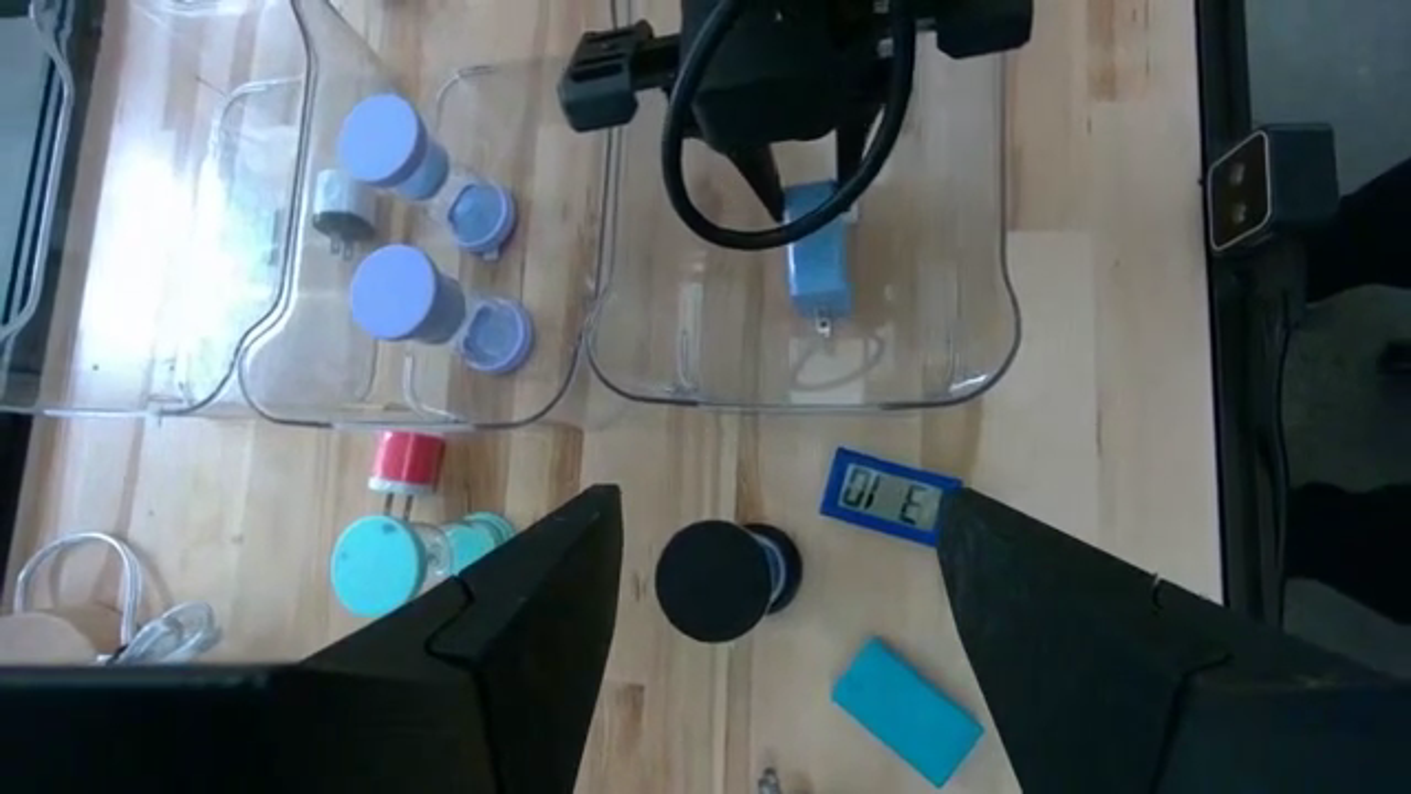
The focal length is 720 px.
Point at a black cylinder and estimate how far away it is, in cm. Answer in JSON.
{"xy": [724, 578], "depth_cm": 27.5}
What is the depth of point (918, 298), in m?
0.373
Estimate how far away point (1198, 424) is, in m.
0.336
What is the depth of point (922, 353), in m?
0.369
